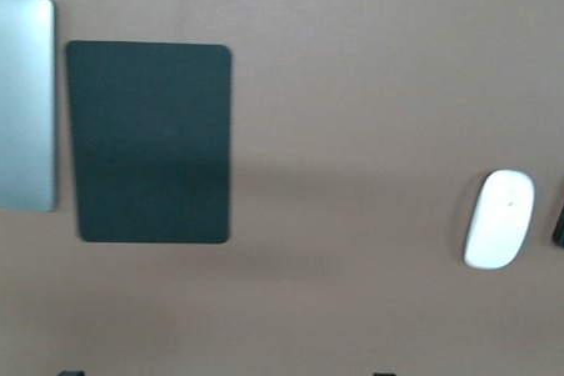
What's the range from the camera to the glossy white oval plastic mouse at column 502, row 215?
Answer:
That's 52.2 centimetres.
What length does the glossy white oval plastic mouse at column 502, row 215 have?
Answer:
It's about 11.4 centimetres long.
